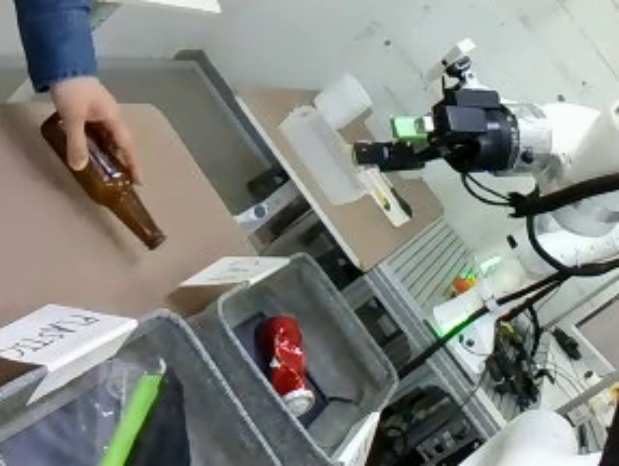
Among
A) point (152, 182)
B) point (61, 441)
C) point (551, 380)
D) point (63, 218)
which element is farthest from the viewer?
point (551, 380)

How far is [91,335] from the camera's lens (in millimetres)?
632

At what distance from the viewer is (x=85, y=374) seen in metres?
0.686

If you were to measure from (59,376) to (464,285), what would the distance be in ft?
5.960

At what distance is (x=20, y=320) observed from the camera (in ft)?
2.158

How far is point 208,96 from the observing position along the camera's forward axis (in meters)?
3.669

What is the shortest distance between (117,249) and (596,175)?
1.821ft

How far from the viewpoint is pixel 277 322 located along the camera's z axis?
99.6 centimetres

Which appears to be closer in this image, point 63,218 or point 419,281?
point 63,218

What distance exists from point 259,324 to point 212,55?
2.901 meters

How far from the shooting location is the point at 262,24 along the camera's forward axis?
3.593 m

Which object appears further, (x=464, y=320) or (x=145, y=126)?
(x=464, y=320)

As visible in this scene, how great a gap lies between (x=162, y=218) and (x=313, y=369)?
28.7 centimetres

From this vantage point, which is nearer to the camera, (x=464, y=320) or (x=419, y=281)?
(x=464, y=320)

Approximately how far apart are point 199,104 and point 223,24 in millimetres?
436

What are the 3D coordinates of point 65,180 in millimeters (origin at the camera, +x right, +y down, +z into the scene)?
(-290, -61, 900)

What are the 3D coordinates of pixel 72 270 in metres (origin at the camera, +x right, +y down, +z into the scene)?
(-0.255, 0.041, 0.816)

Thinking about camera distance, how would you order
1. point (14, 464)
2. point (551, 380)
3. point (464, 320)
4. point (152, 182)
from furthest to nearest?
1. point (551, 380)
2. point (464, 320)
3. point (152, 182)
4. point (14, 464)

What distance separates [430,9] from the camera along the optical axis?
3302 millimetres

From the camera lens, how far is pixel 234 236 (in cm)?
115.2

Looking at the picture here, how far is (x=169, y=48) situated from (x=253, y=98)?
1547 millimetres

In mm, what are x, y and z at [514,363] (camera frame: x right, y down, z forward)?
(613, 395, 2279)

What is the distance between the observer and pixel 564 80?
316.1cm
